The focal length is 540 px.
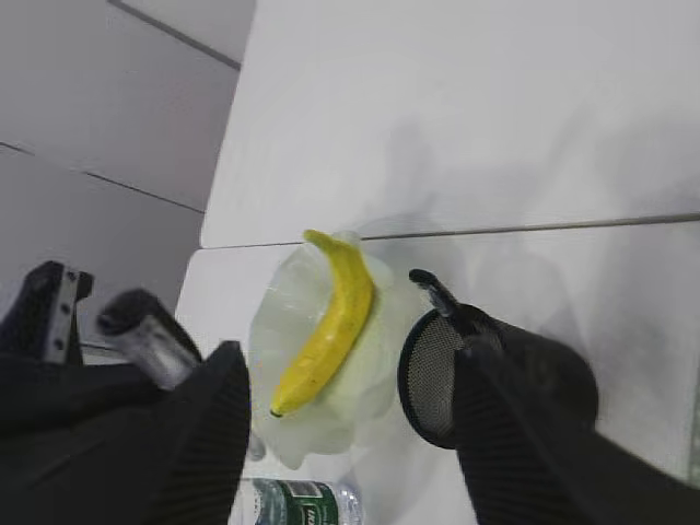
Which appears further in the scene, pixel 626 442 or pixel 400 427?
pixel 400 427

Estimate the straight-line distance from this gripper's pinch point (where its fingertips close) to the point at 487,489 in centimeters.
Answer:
4.0

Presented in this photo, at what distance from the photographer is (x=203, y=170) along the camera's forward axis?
1539 millimetres

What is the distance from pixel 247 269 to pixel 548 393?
52.8cm

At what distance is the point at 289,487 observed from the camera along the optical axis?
447mm

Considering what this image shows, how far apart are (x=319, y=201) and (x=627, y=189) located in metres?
0.382

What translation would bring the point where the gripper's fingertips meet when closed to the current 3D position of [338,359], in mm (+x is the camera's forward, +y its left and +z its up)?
(415, 13, -92)

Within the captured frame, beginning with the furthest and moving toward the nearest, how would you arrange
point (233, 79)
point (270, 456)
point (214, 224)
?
point (233, 79), point (214, 224), point (270, 456)

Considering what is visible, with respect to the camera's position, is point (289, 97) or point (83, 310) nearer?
point (289, 97)

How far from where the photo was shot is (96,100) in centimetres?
135.3

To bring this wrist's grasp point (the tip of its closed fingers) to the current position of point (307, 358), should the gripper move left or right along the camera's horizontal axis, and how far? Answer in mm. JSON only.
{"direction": "left", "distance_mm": 44}

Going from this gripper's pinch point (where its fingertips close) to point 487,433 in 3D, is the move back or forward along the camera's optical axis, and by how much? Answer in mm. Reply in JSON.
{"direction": "back", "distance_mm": 27}

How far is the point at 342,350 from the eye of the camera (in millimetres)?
536

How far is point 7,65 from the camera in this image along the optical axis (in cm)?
123.0

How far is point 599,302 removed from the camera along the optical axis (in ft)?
1.225

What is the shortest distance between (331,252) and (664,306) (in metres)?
0.273

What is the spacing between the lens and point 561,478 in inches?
2.68

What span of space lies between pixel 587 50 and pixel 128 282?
1266mm

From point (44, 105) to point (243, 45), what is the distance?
1.679ft

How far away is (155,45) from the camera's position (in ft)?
4.679

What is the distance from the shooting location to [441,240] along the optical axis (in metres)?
0.504

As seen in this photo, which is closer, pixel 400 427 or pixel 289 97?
pixel 400 427

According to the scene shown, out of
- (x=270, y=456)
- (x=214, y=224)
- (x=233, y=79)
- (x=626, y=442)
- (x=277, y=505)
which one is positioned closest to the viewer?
(x=626, y=442)

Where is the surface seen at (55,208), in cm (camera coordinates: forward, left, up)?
(130.7, 71.7, 8.1)

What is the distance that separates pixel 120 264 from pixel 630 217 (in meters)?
1.296

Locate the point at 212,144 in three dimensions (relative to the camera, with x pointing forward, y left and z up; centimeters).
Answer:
(154.6, 40.1, 27.9)

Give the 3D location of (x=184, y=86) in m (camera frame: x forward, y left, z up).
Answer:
(1.481, 0.461, 0.425)
